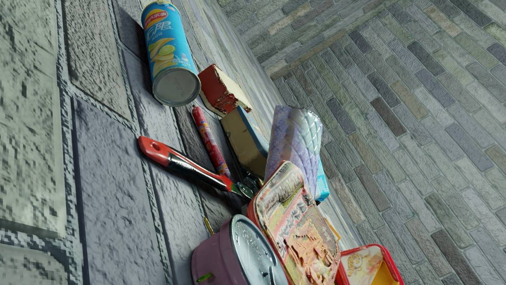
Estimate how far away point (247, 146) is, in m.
0.722
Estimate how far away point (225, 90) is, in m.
0.786
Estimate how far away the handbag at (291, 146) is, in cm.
66.2
